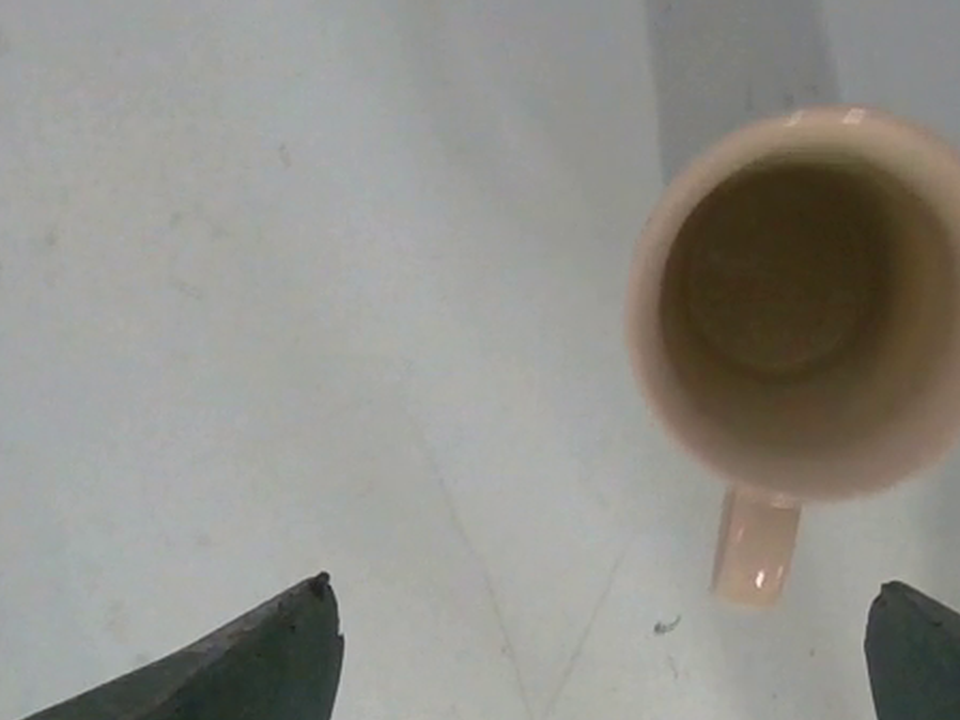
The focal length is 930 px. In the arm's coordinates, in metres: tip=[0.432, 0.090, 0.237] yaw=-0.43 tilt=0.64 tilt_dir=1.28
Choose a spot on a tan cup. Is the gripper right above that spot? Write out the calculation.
Tan cup: at (826, 265)
Going straight down, the gripper lands at: (662, 390)
Gap right in the picture: about 0.062 m
Gap up in the picture: about 0.048 m
Picture right, in the arm's axes = (cos(yaw), sin(yaw)) = (cos(-0.43), sin(-0.43)) = (0.909, -0.417)
Picture up, in the arm's axes = (-sin(yaw), cos(yaw)) = (0.417, 0.909)
Move = gap right * picture right + gap up * picture up = 0.062 * (0.909, -0.417) + 0.048 * (0.417, 0.909) = (0.076, 0.018) m
New position = tip + move = (0.432, 0.090) + (0.076, 0.018) = (0.508, 0.108) m
Length of the move = sqrt(0.076^2 + 0.018^2) = 0.078 m
Lined up (within 0.02 m)? 0.078 >= 0.02, so no
